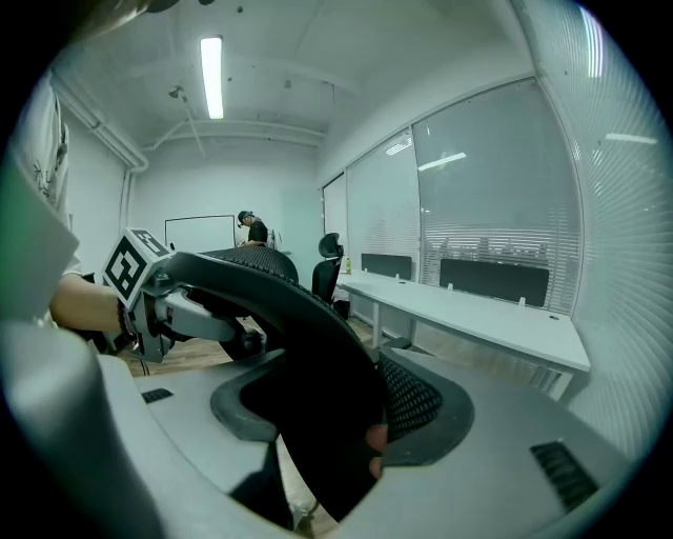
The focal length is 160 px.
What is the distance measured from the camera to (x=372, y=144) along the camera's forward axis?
1662 mm

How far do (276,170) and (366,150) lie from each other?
1990mm

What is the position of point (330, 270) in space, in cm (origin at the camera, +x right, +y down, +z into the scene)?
(-6.2, 0.3, 120.9)

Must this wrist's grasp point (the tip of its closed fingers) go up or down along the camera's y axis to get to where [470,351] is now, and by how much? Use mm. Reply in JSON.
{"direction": "down", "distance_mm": 669}

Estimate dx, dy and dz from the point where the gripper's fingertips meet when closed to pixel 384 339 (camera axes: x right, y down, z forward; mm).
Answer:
(575, 820, 1741)

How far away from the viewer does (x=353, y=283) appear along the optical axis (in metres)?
1.522

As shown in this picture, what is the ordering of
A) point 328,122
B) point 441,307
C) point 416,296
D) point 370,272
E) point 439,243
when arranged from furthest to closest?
1. point 328,122
2. point 370,272
3. point 439,243
4. point 416,296
5. point 441,307

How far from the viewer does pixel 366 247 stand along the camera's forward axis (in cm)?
211.5

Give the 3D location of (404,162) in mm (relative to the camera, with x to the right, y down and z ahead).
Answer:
(683, -1116, 1403)

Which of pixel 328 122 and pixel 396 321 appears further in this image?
pixel 328 122

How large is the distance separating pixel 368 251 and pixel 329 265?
1.047 m

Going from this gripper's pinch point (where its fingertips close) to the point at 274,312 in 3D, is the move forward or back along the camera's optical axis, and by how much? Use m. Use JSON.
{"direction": "back", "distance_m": 0.032}

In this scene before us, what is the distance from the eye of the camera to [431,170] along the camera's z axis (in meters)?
1.172

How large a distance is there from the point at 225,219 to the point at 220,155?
1.496m

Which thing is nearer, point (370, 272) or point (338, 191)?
point (370, 272)

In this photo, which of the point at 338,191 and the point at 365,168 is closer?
the point at 365,168

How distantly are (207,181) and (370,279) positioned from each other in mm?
3403

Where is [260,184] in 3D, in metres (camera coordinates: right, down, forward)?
(-1.549, -1.674, 2.727)

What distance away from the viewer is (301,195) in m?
3.083

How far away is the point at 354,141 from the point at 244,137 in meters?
2.310

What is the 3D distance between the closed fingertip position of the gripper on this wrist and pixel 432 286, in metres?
1.453

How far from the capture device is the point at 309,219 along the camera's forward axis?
321.2 cm

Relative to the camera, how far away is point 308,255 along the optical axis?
10.786ft

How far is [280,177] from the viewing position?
2.865 metres

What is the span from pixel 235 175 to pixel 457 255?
370.7cm

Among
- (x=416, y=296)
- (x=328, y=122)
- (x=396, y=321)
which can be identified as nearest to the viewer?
(x=416, y=296)

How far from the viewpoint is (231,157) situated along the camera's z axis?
2394 millimetres
